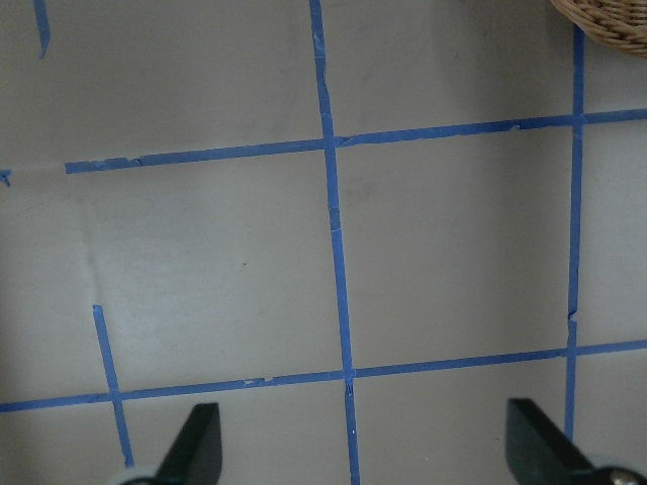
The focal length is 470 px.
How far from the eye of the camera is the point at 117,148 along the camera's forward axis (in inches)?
17.21

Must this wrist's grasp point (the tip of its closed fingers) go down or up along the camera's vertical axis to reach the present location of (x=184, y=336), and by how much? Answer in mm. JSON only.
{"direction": "down", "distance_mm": 39}

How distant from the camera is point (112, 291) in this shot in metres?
0.467

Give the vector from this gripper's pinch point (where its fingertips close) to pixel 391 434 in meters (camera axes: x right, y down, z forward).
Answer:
(0.060, 0.152, 0.351)

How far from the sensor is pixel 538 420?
12.7 centimetres

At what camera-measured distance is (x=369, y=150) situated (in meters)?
0.443

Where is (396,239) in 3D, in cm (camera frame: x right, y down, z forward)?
(7.0, -0.3, 46.3)

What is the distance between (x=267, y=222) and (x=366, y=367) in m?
0.183

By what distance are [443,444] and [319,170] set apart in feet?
1.071

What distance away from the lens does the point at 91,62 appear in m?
0.421

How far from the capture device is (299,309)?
47.7 cm

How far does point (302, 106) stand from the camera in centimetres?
43.3

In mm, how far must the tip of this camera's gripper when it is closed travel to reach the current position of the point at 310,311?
319

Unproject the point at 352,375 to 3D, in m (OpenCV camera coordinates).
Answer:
(0.028, 0.140, 0.494)

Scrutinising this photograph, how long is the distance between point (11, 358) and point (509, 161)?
1.759 feet

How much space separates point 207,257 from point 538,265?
330mm

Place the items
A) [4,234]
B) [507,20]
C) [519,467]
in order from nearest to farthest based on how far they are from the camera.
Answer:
[519,467]
[507,20]
[4,234]

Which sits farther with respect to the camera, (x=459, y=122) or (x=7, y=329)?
(x=7, y=329)

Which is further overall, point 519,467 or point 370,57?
point 370,57

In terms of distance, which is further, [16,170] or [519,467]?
[16,170]

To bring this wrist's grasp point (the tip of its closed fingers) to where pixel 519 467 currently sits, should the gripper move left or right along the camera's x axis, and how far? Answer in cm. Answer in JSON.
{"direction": "right", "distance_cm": 4.4}

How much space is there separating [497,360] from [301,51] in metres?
0.366

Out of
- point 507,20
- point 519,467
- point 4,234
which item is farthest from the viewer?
point 4,234

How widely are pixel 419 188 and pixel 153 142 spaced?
0.254 meters

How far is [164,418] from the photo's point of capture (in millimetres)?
499

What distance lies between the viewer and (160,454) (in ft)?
1.668

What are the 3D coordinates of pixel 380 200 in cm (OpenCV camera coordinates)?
(5.3, -4.1, 45.4)
